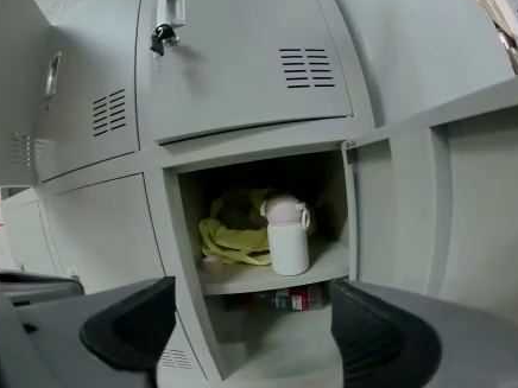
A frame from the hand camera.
[request] For my lab report, what is the width of the white lidded cup?
A) 7 cm
B) 14 cm
[reply] A)
